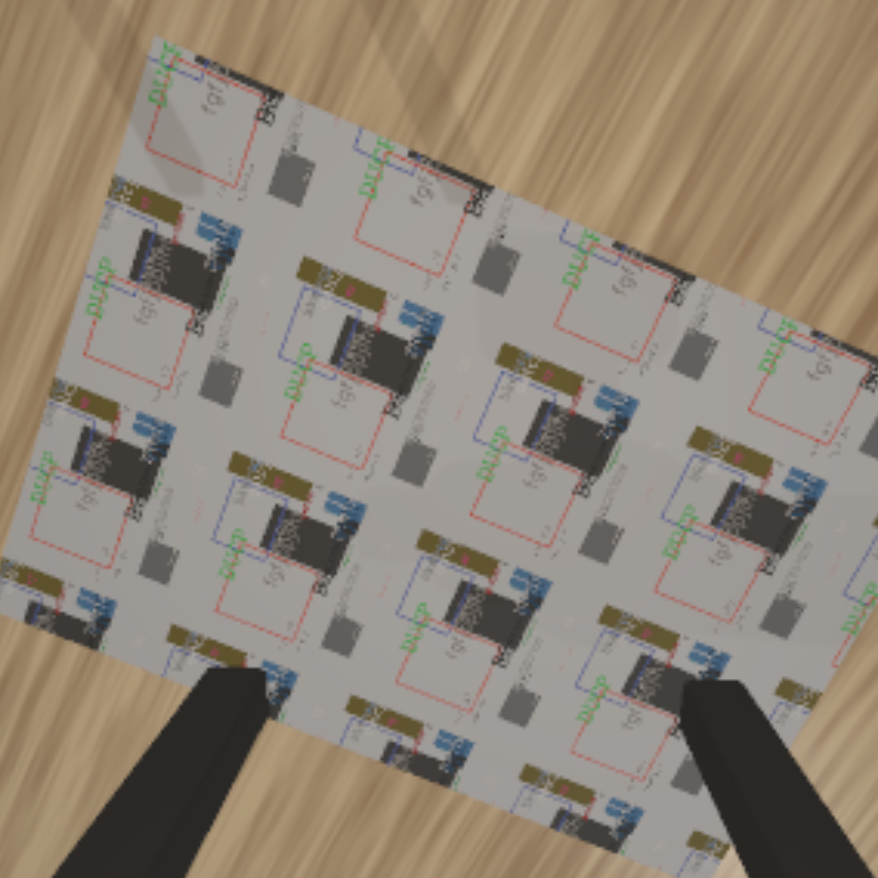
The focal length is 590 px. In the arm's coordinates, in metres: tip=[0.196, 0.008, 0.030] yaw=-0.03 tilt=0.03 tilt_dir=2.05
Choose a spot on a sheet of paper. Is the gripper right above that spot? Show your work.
Sheet of paper: pixel (452, 468)
Spot straight below the gripper: (482, 506)
Error right in the picture ≈ -0.010 m
Error up in the picture ≈ 0.014 m
Picture right, in the arm's axes = (cos(yaw), sin(yaw)) = (cos(-0.03), sin(-0.03)) = (1.000, -0.030)
Picture up, in the arm's axes = (-sin(yaw), cos(yaw)) = (0.030, 1.000)
Move = error right × picture right + error up × picture up = -0.010 × (1.000, -0.030) + 0.014 × (0.030, 1.000) = (-0.010, 0.014) m
Goal = tip + move = (0.196, 0.008) + (-0.010, 0.014) = (0.186, 0.022) m
Length of the move = √((-0.010)² + 0.014²) = 0.017 m
Lined up (within 0.02 m)? 0.017 < 0.02, so yes
